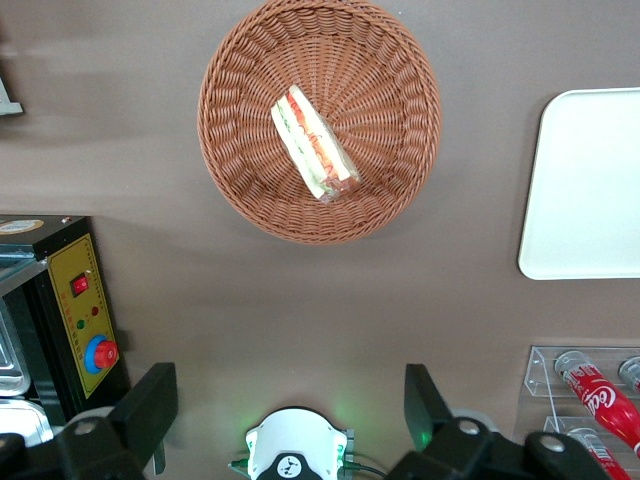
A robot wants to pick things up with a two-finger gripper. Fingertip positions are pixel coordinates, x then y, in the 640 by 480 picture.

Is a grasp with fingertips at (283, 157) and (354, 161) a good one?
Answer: No

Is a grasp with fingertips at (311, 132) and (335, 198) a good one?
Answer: No

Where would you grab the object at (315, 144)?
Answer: [[291, 181], [346, 136]]

